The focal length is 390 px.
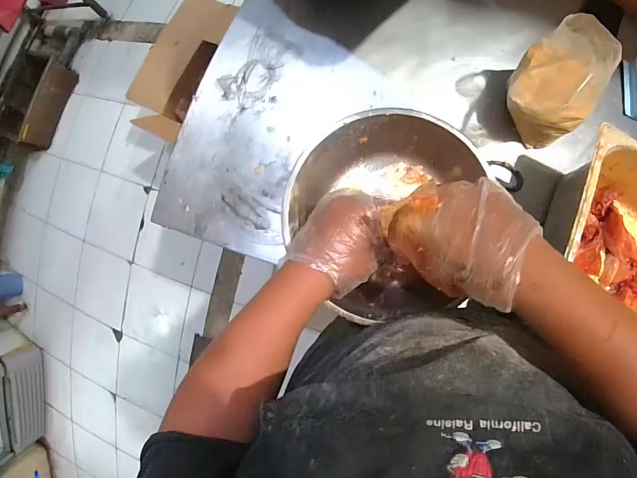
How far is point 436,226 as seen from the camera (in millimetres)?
320

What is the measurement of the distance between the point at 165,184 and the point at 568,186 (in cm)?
58.7

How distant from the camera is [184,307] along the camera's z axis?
1.46 m

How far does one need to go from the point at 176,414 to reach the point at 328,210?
10.61 inches

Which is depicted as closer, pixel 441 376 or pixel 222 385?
pixel 441 376

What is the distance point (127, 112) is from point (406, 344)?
1600 mm

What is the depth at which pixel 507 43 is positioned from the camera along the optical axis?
51.1cm

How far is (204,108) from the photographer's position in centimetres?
53.1

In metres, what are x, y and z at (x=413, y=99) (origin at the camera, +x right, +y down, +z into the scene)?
(0.124, -0.199, 0.505)

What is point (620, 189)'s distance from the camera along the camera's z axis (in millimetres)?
436

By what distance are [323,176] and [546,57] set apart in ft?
1.06

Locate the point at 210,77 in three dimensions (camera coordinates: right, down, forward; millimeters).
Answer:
(-176, -242, 534)

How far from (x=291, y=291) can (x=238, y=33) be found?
40.7cm

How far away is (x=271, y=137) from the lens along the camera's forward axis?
0.53 metres

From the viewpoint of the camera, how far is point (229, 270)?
4.799 feet

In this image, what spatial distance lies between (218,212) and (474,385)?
15.94 inches

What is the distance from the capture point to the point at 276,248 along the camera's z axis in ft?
1.70

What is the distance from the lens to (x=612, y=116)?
0.49 m

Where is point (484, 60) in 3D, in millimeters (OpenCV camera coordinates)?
(239, -284, 508)
